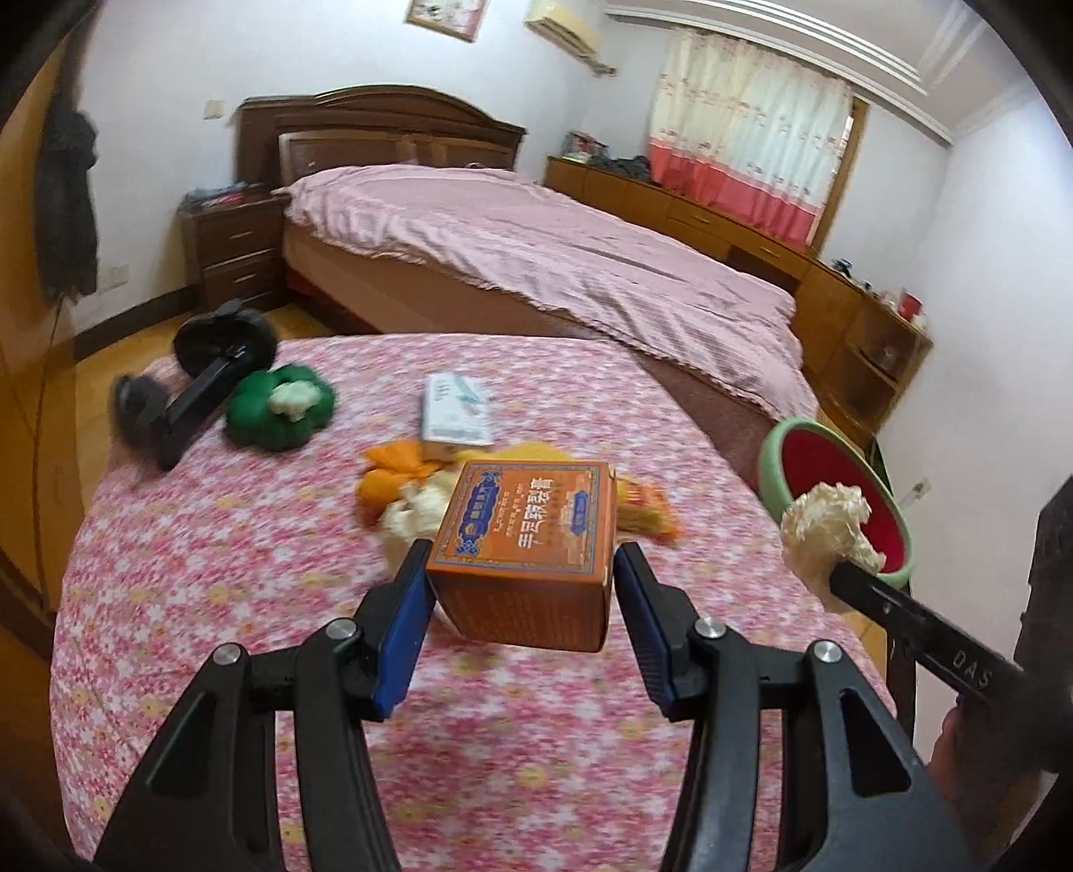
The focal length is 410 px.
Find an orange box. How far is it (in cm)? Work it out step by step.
Location: (520, 564)
Edge pixels: (433, 545), (611, 558)
Apparent span = √((611 − 433)² + (558 − 545)²) = 178 px
Real span ≈ 4.7 cm
Distance = focal length × real span / apparent span = 410 × 4.7 / 178 = 10.8 cm
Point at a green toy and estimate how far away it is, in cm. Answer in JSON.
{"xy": [273, 410], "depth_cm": 25.0}
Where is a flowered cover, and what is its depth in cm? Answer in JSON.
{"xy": [512, 758], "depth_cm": 15.4}
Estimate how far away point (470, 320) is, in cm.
100.8
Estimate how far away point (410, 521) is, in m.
0.196
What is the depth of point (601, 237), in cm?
151.8
